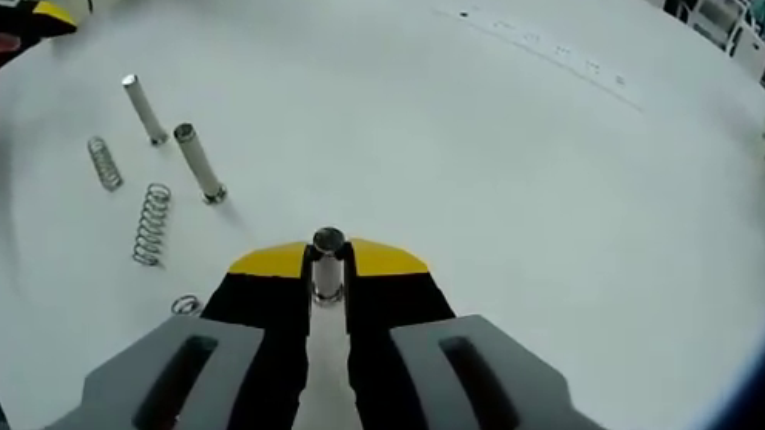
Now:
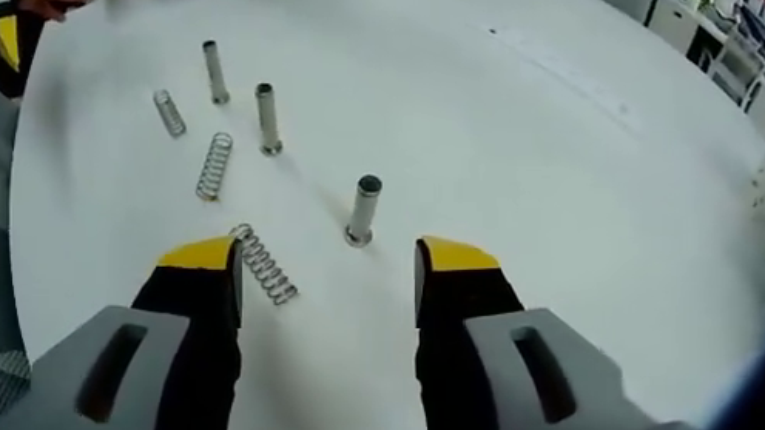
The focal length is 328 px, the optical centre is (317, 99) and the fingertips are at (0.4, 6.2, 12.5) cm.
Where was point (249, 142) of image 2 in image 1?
[190, 189]
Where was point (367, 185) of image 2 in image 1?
[324, 242]
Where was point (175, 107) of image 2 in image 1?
[109, 155]
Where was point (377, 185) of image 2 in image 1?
[335, 239]
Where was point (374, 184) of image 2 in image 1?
[331, 238]
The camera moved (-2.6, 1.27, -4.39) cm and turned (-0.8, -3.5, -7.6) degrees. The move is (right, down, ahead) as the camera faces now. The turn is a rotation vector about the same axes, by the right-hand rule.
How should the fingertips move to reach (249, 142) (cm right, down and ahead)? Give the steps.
Match in image 1: (190, 189)
Lens distortion: too large to triangulate
Depth by eye ≈ 24.7 cm
Right of the camera ≈ -5.3 cm
Down from the camera ≈ 3.3 cm
From the fingertips = (right, down, depth) - fingertips = (-5.3, 3.3, 24.7) - (0.4, 6.2, 12.5) = (-5.7, -2.9, 12.2) cm
Would closing now pinch that exact spot? no
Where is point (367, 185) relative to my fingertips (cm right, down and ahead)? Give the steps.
Match in image 1: (324, 242)
Lens distortion: too large to triangulate
Depth by eye ≈ 15.1 cm
Right of the camera ≈ 2.4 cm
Down from the camera ≈ 4.1 cm
From the fingertips = (right, down, depth) - fingertips = (2.4, 4.1, 15.1) - (0.4, 6.2, 12.5) = (2.0, -2.1, 2.6) cm
Would closing now pinch that exact spot? no
